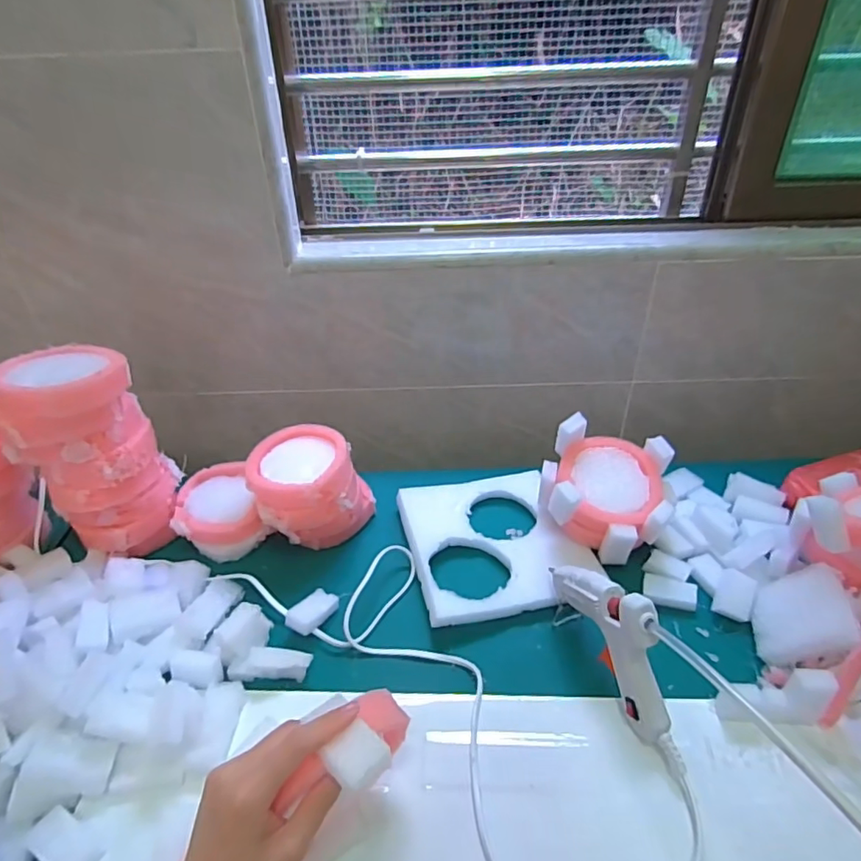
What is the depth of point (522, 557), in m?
0.57
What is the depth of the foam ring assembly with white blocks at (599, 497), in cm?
56.3
